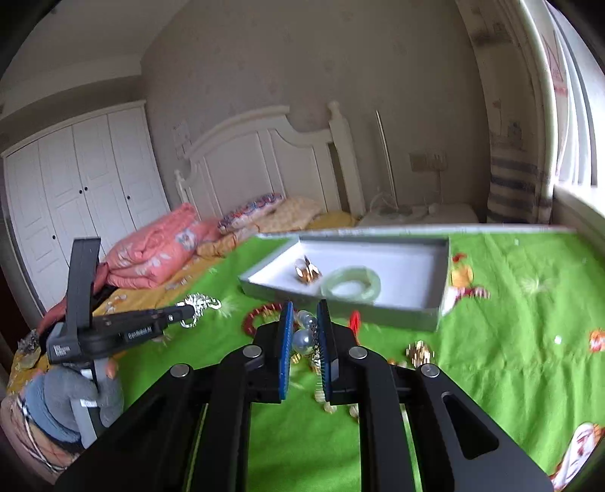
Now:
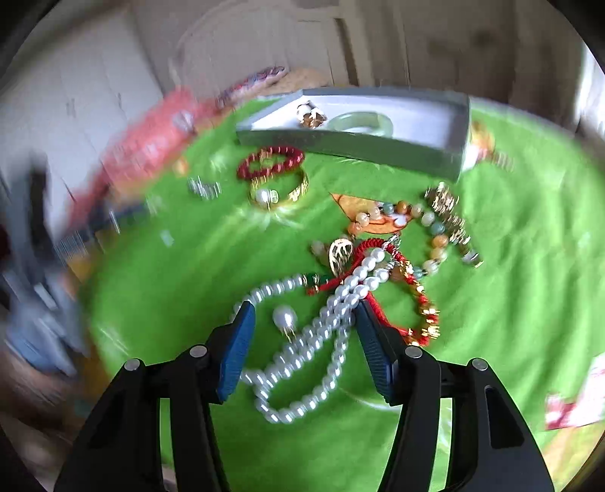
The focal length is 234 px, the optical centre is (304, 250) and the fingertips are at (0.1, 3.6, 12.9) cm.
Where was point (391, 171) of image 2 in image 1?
[378, 330]
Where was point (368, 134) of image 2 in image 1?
[359, 301]
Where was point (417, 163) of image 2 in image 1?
[400, 323]
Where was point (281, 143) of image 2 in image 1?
[281, 299]
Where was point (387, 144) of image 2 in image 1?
[374, 310]
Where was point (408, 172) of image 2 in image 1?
[393, 329]
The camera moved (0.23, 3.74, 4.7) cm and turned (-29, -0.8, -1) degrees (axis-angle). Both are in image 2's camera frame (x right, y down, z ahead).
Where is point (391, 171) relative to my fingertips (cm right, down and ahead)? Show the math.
In image 1: (378, 330)
Lens distortion: too large to triangulate
Depth ≈ 19.3 cm
Right of the camera ≈ 7.8 cm
Down from the camera ≈ -7.1 cm
From the fingertips = (right, down, depth) − fingertips = (7.8, -7.1, 19.3) − (0.1, 3.6, 12.9) = (7.7, -10.7, 6.4) cm
Between the fingers? no
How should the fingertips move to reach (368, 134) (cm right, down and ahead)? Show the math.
In image 1: (359, 301)
Lens distortion: too large to triangulate
Depth ≈ 18.7 cm
Right of the camera ≈ 5.8 cm
Down from the camera ≈ -10.4 cm
From the fingertips = (right, down, depth) − fingertips = (5.8, -10.4, 18.7) − (0.1, 3.6, 12.9) = (5.7, -14.0, 5.8) cm
Between the fingers? no
